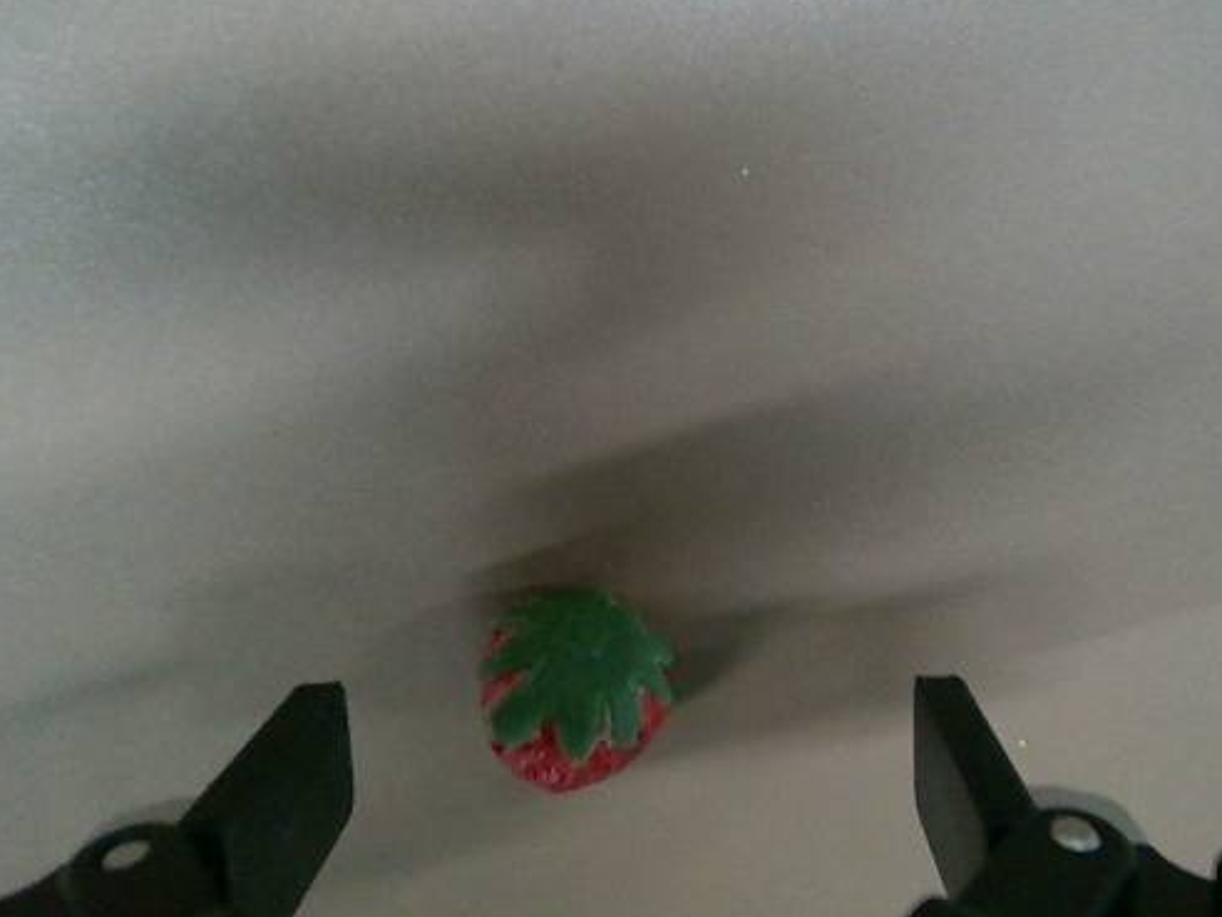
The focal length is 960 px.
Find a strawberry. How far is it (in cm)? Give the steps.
Location: (577, 697)
Edge pixels: (499, 618), (636, 755)
Size in pixels = sqrt((636 - 499)^2 + (755 - 618)^2) = 194 px
True size: about 3.2 cm
Distance from the camera = focal length * true size / size in pixels = 960 * 3.2 / 194 = 15.8 cm
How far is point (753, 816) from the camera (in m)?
0.18
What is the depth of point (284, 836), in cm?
12.4
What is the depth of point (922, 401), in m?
0.15
